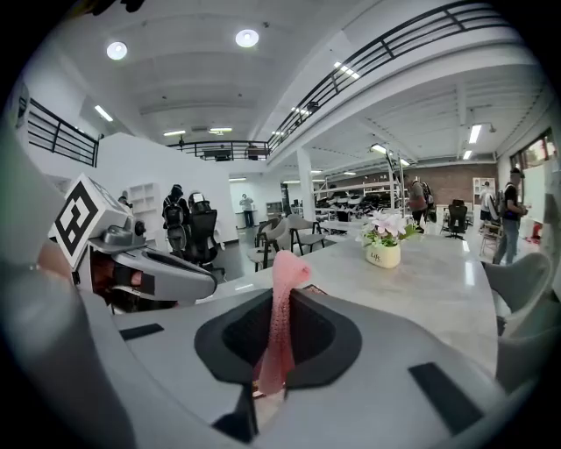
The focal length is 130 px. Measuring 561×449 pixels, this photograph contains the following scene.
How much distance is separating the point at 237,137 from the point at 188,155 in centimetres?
263.8

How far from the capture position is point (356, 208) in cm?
221.8

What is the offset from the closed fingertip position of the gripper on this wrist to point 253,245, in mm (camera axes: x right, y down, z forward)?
(-723, 500, 3121)

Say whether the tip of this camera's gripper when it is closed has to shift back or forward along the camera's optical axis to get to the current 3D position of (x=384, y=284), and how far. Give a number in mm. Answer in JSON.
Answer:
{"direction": "forward", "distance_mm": 202}

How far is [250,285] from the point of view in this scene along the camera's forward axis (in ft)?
1.33

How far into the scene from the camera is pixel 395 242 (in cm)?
36.3

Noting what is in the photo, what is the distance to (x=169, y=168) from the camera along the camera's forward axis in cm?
259.6

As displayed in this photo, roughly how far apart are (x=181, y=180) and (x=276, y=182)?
144.62 inches

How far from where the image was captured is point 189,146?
403.8 centimetres

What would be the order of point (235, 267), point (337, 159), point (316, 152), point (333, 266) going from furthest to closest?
point (337, 159)
point (316, 152)
point (235, 267)
point (333, 266)

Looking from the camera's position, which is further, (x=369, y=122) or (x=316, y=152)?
(x=316, y=152)

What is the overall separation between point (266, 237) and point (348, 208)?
5.521 ft

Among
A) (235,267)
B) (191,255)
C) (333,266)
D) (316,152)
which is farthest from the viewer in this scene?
(316,152)

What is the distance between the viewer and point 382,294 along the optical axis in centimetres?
27.5

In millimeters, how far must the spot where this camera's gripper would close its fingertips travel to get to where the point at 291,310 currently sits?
26

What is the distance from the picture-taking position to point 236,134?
463.4cm

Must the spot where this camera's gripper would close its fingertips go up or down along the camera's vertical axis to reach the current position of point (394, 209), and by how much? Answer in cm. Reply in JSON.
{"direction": "up", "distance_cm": 25.5}

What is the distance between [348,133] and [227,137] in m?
4.47

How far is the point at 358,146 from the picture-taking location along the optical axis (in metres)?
3.54

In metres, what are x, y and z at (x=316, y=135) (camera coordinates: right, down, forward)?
(0.736, -1.955, 2.593)

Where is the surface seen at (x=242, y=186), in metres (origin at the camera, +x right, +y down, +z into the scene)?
(-1.577, -1.423, 4.905)

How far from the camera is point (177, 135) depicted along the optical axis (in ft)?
12.49

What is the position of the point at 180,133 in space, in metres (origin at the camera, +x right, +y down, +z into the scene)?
(-3.985, -3.461, 3.760)

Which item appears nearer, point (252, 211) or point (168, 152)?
point (168, 152)

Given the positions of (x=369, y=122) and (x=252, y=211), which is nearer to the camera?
(x=369, y=122)

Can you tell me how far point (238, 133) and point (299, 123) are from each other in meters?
2.76

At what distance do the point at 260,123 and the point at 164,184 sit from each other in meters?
3.93
